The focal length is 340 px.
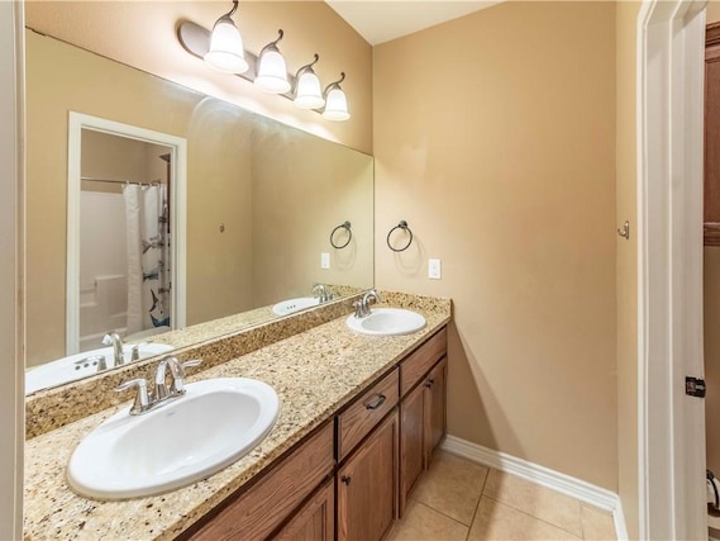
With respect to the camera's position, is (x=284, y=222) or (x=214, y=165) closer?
(x=214, y=165)

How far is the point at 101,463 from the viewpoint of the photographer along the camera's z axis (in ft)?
2.44

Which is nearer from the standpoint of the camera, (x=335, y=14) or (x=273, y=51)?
(x=273, y=51)

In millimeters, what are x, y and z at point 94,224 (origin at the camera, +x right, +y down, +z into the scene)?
(-837, -143, 1052)

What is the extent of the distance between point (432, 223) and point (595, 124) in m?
0.92

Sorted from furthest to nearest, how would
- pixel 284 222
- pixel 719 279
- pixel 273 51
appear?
pixel 284 222 > pixel 273 51 > pixel 719 279

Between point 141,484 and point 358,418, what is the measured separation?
0.68 m

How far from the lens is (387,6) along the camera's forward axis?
1902 millimetres

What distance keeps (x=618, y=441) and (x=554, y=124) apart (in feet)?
5.21

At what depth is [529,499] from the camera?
1749mm

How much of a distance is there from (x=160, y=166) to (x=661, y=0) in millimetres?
1615

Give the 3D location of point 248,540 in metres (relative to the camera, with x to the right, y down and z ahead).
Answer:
(-0.25, 0.61, 0.76)

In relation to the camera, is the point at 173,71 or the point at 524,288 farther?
the point at 524,288

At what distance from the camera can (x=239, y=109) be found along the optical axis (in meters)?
1.46

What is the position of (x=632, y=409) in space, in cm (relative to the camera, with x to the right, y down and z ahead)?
(103, 53, 131)

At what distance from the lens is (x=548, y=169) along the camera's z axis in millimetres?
1745

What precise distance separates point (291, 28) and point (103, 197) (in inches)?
48.3

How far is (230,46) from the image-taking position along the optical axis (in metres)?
1.26

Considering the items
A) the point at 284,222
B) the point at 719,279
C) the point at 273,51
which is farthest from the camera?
the point at 284,222

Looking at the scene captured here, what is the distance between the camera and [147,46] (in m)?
1.13

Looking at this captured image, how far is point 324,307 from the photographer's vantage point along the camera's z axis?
1.93m

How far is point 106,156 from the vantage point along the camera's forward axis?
1.07 m

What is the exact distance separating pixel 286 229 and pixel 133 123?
82 cm
